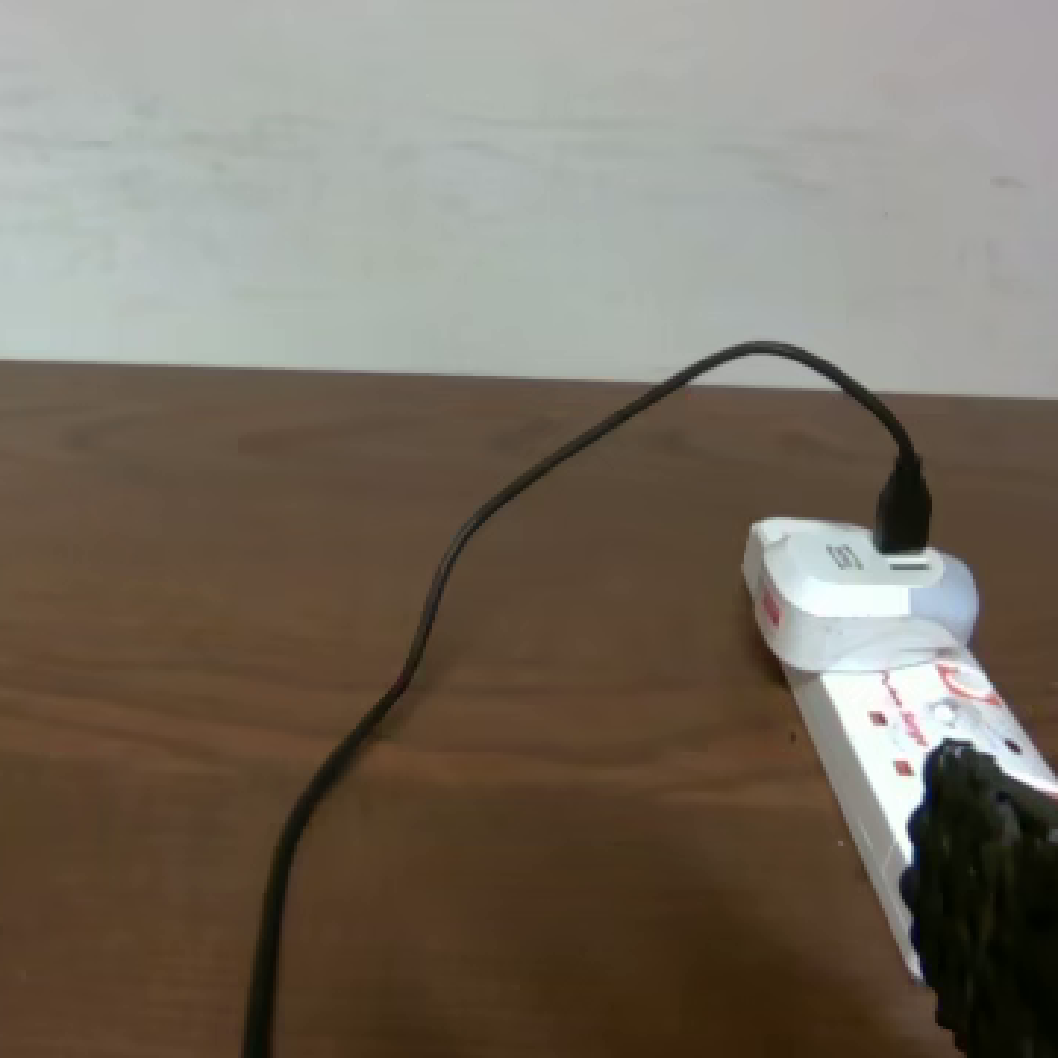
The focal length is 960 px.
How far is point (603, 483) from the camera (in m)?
0.497
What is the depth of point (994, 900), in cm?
8.4
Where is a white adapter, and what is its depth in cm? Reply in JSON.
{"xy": [868, 612], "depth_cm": 31.8}
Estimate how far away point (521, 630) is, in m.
0.392
